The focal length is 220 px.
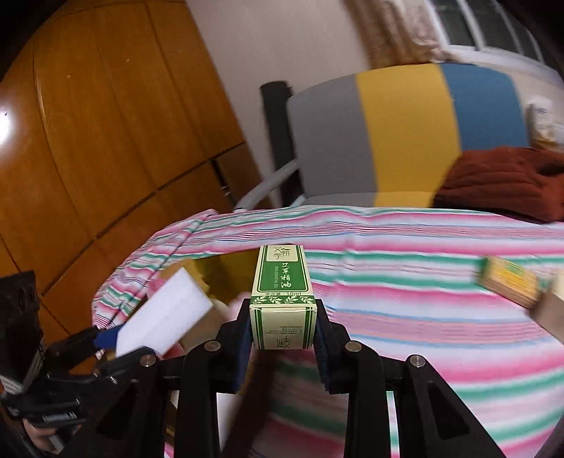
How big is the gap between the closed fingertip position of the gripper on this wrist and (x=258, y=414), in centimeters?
12.5

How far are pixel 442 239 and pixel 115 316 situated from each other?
67.8 centimetres

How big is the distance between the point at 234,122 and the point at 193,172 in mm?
506

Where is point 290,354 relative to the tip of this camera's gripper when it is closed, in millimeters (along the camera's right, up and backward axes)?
(9, -75, -79)

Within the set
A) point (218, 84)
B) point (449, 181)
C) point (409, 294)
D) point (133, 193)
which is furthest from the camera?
point (218, 84)

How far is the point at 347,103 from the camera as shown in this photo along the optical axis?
0.72 meters

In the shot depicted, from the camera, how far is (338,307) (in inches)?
9.21

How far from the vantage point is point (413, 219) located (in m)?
0.32

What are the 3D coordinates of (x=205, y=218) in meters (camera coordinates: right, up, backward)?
(-0.257, 0.098, -0.701)

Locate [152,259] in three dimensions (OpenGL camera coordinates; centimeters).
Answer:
(-37.6, -3.4, -55.3)

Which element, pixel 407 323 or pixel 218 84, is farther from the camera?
pixel 218 84

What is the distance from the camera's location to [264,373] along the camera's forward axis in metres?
0.20

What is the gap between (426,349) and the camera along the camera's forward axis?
15.4cm

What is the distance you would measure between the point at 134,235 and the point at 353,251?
903 mm

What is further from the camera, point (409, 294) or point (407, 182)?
point (407, 182)

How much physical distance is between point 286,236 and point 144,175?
32.50 inches

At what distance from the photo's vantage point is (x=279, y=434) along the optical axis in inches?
5.38

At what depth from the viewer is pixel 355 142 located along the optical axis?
78.0 cm

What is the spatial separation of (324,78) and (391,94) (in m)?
0.45

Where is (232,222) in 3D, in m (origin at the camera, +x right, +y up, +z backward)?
(-0.131, 0.069, -0.573)

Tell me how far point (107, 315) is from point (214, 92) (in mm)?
1352

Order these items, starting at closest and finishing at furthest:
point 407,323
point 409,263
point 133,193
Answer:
point 407,323, point 409,263, point 133,193

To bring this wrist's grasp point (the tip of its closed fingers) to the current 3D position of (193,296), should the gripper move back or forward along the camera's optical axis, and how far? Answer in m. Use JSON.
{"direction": "forward", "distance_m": 0.021}

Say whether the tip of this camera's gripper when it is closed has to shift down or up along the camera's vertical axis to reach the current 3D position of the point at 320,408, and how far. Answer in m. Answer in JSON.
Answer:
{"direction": "down", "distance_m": 0.102}

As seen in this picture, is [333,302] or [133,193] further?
[133,193]

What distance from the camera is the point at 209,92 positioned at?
1.05 metres

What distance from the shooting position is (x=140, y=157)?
0.79 meters
